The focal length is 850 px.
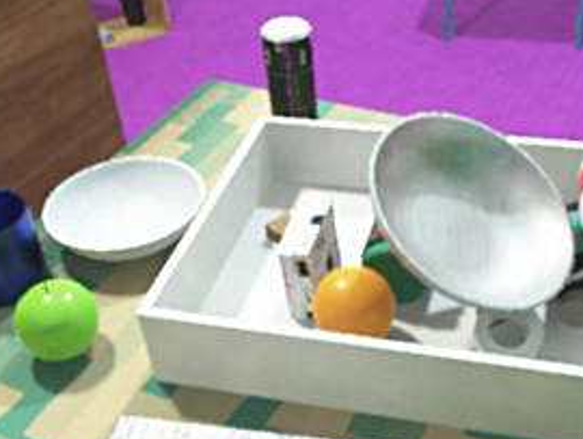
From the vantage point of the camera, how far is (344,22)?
2.711m

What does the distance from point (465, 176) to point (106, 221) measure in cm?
37.1

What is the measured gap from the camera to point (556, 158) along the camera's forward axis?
0.802m

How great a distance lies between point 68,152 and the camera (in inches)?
46.77

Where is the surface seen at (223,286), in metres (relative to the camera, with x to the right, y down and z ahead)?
(-0.061, 0.061, 0.783)

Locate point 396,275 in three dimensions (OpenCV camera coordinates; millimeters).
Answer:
(89, 48, 715)

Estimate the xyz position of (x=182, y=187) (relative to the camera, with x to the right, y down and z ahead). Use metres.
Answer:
(-0.110, -0.033, 0.884)

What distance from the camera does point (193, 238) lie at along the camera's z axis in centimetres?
73.0

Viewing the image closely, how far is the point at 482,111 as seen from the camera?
220.1 cm

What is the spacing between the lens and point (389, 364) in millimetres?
610

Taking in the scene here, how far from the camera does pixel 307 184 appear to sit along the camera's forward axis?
90.4 centimetres

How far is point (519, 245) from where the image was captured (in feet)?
2.312

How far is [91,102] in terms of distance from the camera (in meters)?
1.208

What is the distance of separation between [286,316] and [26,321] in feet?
0.695
